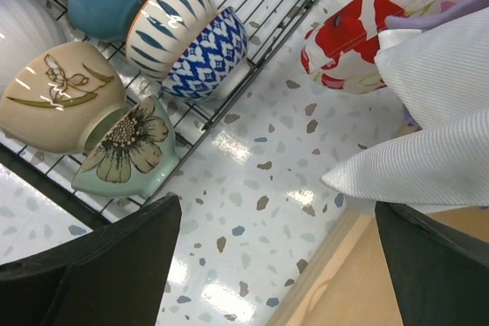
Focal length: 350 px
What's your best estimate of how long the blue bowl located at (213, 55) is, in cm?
Roughly 9.7 cm.
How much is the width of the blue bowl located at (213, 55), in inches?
It measures about 1.7 in.
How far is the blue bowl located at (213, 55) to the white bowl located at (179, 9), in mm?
52 mm or so.
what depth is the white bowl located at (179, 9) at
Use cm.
Approximately 32.0 cm.
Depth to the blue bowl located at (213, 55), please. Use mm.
The depth is 325 mm.
